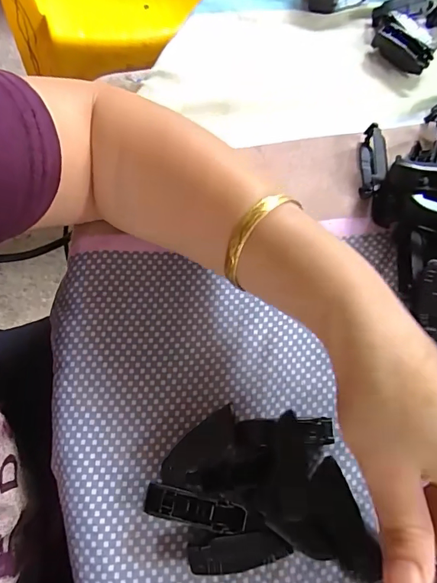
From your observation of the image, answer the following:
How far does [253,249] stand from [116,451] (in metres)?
0.142

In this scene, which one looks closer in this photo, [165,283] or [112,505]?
[112,505]

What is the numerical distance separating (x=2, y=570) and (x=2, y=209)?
211 mm

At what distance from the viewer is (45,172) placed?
222 mm

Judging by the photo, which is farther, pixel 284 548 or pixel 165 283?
pixel 165 283

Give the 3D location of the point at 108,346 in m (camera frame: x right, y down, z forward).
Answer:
(-0.070, 0.036, 0.265)

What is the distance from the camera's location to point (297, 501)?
224mm

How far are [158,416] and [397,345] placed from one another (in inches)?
5.70

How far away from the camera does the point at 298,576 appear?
0.741 feet

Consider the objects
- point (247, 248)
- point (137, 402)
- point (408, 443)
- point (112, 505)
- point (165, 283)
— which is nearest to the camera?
point (408, 443)

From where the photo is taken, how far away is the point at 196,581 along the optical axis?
220 millimetres

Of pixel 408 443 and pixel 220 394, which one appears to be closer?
pixel 408 443

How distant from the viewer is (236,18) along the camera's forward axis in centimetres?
39.3

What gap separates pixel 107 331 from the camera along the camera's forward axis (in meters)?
0.268

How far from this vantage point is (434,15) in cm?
39.7

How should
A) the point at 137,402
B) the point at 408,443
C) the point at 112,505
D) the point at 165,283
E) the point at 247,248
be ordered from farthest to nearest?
the point at 165,283, the point at 137,402, the point at 112,505, the point at 247,248, the point at 408,443

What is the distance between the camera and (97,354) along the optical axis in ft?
0.859

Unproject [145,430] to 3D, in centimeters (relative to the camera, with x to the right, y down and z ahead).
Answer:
(-4.4, 8.4, 24.7)

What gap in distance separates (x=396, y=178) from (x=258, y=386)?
16.8 centimetres

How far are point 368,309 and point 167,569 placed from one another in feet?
0.576

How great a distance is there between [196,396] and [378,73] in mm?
309

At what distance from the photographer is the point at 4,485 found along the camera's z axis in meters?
0.250

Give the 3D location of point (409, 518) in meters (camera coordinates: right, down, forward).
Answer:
(0.075, 0.089, 0.163)
